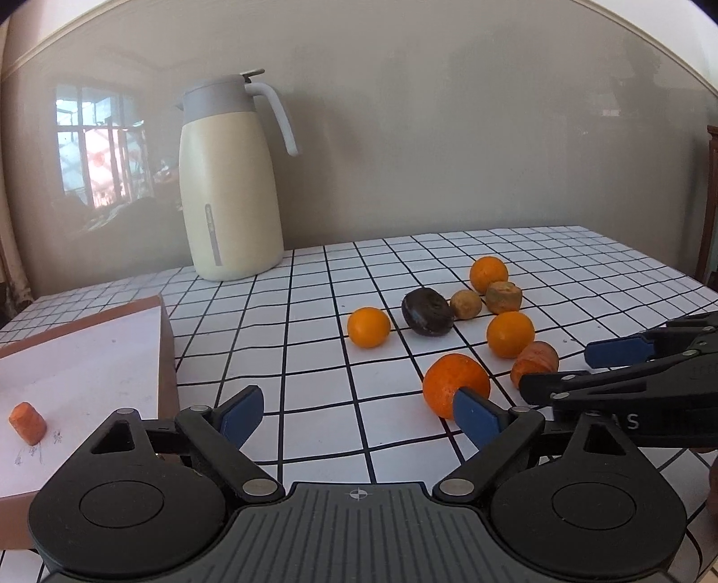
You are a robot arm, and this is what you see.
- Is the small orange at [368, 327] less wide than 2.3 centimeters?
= No.
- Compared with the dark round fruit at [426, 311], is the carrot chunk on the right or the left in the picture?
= right
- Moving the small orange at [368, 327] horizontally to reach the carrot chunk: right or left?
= right
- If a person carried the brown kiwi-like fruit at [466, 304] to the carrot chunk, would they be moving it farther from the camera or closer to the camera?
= closer
